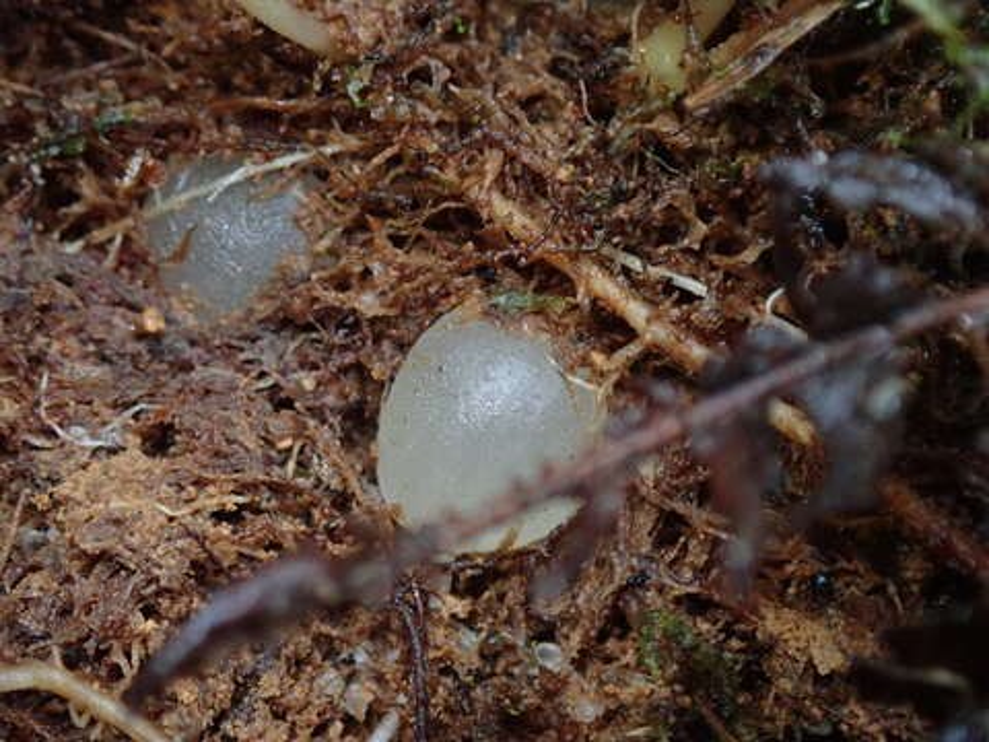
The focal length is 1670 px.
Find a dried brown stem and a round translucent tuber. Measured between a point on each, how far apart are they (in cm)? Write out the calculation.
Dried brown stem: at (623, 299), depth ≈ 7.2 cm
Round translucent tuber: at (481, 425), depth ≈ 6.9 cm
Gap across the image ≈ 0.8 cm
Depth gap = 7.2 − 6.9 = 0.3 cm
Straight-line distance = √(gap across the image² + depth gap²) = √(0.8² + 0.3²) = 0.9 cm
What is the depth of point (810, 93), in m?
0.071
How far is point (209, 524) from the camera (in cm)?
7.2
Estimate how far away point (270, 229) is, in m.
0.078
